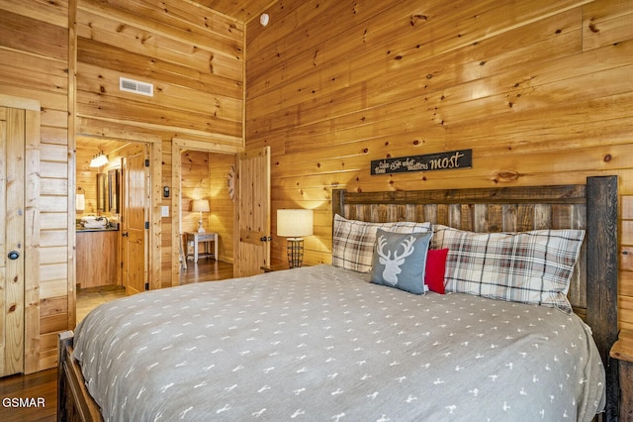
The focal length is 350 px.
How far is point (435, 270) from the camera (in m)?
2.141
